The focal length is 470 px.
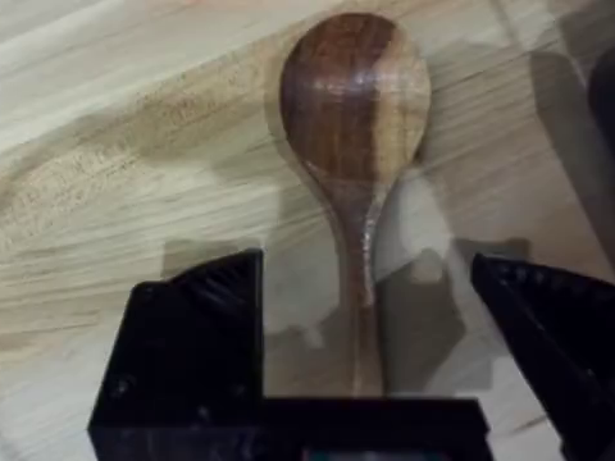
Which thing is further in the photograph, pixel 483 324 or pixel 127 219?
pixel 483 324

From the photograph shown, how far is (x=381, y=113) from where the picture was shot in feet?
0.743

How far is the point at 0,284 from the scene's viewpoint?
0.209m

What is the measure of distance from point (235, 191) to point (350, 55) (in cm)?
8.4

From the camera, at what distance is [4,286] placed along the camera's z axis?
209 millimetres

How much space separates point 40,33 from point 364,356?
221mm

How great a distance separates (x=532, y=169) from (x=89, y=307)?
0.759 ft

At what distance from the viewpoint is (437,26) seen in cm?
24.5

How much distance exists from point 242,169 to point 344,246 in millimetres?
63

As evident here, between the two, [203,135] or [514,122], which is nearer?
[203,135]

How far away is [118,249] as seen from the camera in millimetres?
217

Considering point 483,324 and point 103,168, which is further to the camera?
point 483,324

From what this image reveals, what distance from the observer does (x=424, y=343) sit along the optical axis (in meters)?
0.239

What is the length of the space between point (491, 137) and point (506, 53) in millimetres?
45

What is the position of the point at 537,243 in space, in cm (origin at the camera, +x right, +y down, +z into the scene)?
(11.6, 0.7, 24.9)

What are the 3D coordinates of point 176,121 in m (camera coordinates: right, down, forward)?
(-0.064, -0.054, 0.223)

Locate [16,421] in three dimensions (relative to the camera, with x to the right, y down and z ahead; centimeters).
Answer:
(-13.8, 9.1, 20.9)

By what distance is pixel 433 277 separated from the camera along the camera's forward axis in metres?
0.240

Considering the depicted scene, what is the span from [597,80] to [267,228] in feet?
0.508

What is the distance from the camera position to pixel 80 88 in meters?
0.217

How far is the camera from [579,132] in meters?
0.254
